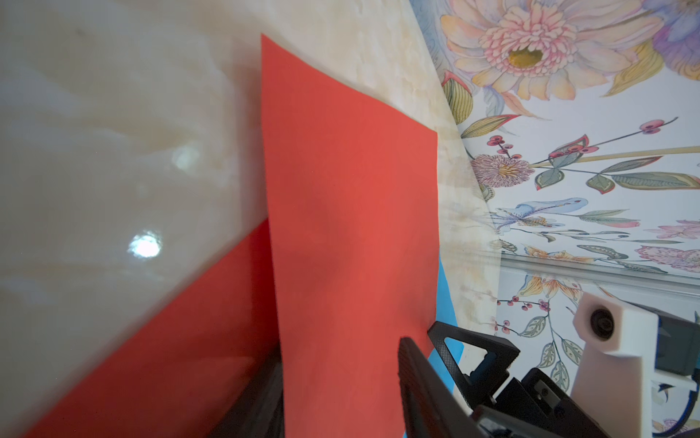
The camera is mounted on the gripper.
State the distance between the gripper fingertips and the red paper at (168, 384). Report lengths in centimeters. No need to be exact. 6 centimeters
